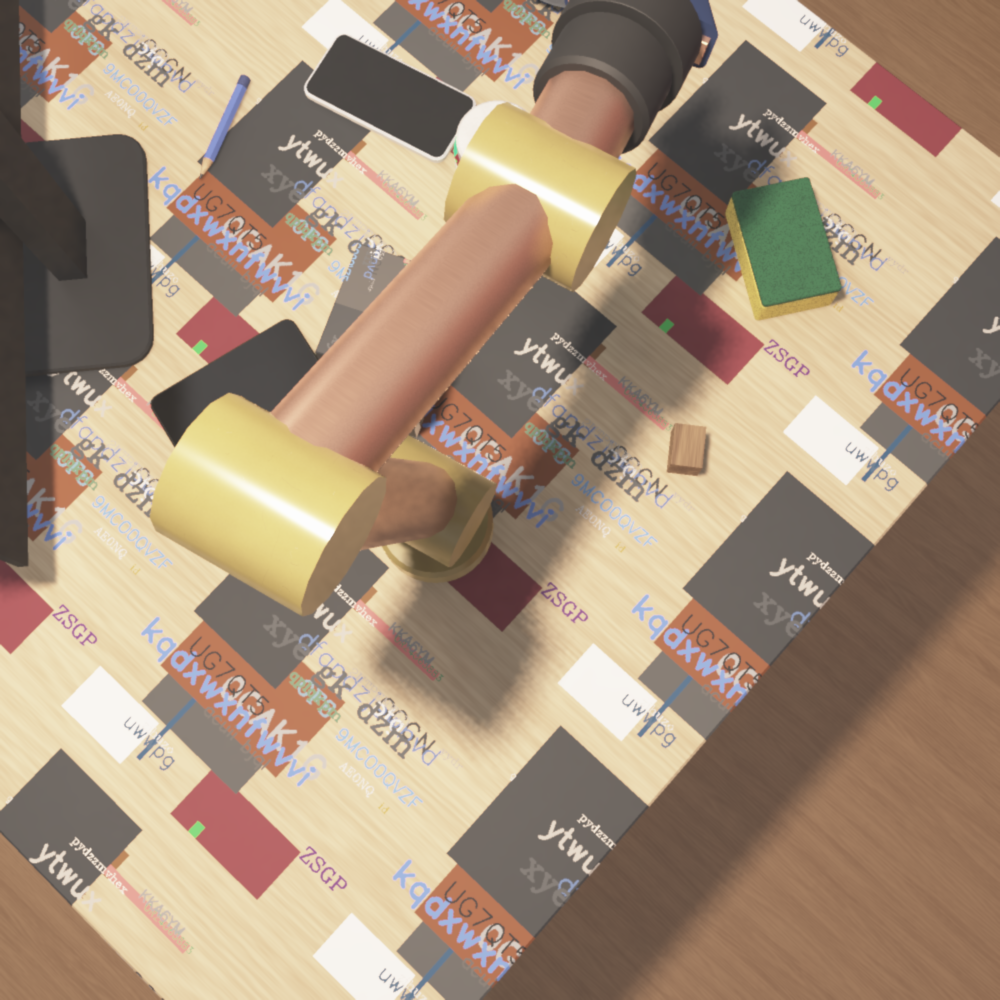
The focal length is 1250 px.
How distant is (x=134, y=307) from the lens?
3.577 feet

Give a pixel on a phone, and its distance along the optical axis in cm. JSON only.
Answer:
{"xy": [389, 97], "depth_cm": 113.2}

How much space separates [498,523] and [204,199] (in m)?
0.398

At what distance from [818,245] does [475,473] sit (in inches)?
14.70

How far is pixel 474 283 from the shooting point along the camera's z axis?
0.618 m

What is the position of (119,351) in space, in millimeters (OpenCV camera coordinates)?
(-330, -129, 1082)

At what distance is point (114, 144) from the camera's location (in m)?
1.123

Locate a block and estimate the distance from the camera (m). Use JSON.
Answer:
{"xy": [686, 449], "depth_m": 1.037}

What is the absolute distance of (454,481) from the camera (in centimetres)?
92.0

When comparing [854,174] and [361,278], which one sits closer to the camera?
[361,278]

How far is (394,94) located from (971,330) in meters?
0.555

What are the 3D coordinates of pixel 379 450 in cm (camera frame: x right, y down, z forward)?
(-5.6, -2.3, 58.3)

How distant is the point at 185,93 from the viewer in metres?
1.144

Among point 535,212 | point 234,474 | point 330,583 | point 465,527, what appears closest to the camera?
point 234,474

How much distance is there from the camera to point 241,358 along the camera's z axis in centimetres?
108.1

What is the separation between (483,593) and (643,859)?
987 millimetres

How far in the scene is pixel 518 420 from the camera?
3.527ft

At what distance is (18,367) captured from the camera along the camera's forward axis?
0.983 metres
